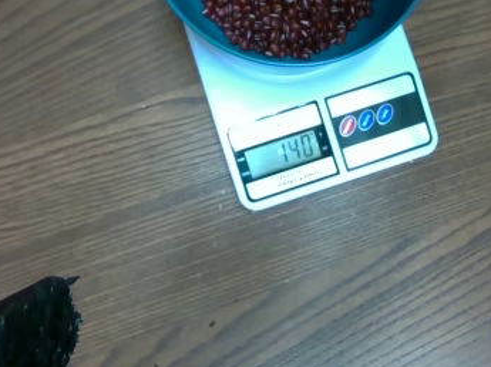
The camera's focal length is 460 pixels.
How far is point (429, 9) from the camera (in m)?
0.37
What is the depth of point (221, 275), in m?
0.34
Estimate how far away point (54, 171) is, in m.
0.34
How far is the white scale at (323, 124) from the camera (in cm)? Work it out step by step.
Actual size ≈ 15.2 cm
Edges: (215, 121), (414, 61)
Size in the image = √((414 - 215)² + (121 - 61)²) = 208 px
Distance = focal length · actual size / size in the image = 460 · 15.2 / 208 = 33.6 cm
